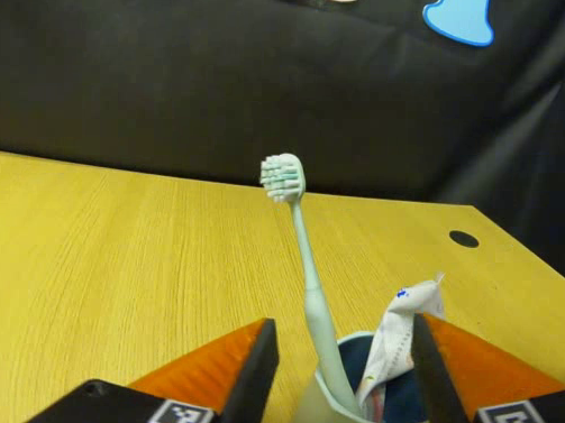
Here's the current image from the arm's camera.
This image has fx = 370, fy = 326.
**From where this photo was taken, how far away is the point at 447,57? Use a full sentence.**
The z-distance from the camera to the point at 447,57 is 48.5 centimetres.

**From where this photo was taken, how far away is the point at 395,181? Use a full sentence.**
The z-distance from the camera to the point at 395,181 is 60.6 centimetres.

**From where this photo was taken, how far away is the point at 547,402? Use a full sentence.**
The z-distance from the camera to the point at 547,402 is 6.3 centimetres.

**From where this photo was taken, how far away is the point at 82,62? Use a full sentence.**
The z-distance from the camera to the point at 82,62 is 40.0 centimetres.

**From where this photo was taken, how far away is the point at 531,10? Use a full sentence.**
The z-distance from the camera to the point at 531,10 is 44.7 centimetres.

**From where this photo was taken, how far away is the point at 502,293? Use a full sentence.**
The z-distance from the camera to the point at 502,293 is 38.6 centimetres.

